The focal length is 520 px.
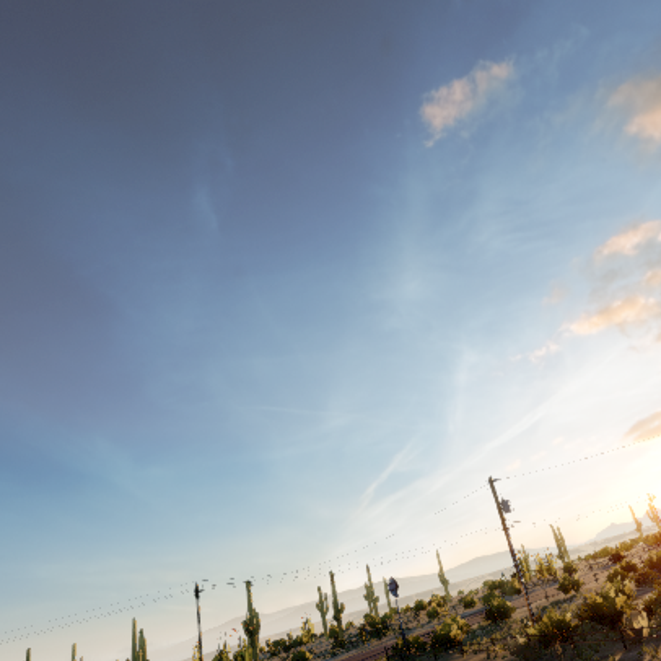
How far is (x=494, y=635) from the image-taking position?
28.6 meters

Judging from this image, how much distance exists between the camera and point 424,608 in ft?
235

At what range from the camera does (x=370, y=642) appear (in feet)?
154

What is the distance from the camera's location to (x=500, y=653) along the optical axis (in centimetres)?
2423

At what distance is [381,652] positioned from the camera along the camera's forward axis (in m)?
37.6

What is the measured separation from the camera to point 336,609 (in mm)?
58061

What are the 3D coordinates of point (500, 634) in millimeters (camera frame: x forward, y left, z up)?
(30777, -11083, -19696)

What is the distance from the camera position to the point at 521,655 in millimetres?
21812

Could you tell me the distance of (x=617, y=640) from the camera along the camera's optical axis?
19920mm

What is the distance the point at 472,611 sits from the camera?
5259 cm
